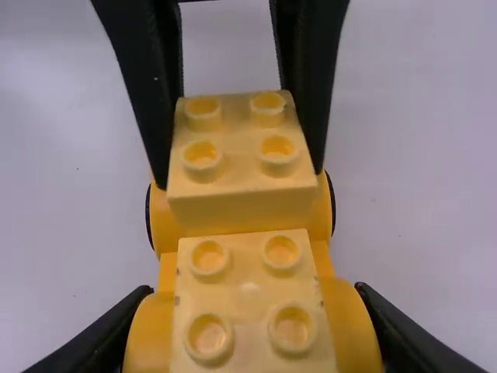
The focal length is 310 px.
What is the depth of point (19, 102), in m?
0.184
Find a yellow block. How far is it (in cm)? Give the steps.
Position in the image: (242, 176)
Opposite edges: (169, 168), (310, 158)
Apparent size = √((310 - 169)² + (168 - 158)²) = 141 px
Actual size ≈ 3.3 cm
Distance = focal length × actual size / apparent size = 310 × 3.3 / 141 = 7.3 cm
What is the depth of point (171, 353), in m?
0.064
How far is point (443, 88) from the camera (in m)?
0.174
